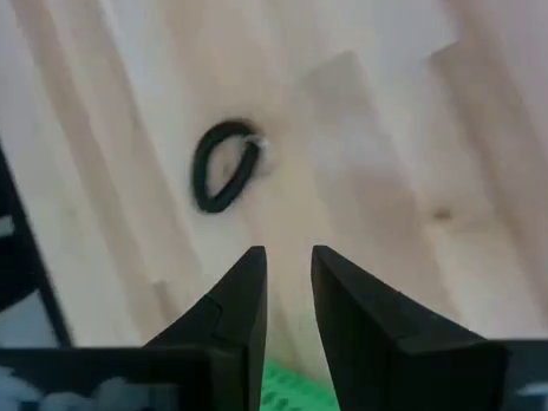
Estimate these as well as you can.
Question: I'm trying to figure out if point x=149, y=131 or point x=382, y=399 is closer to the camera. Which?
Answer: point x=382, y=399

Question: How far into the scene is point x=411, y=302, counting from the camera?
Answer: ~0.073 m

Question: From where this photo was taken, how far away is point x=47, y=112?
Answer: ~0.276 m

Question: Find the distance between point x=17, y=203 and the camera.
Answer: ~0.300 m

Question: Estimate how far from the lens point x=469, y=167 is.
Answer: ~0.182 m

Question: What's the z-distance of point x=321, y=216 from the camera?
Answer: ~0.211 m

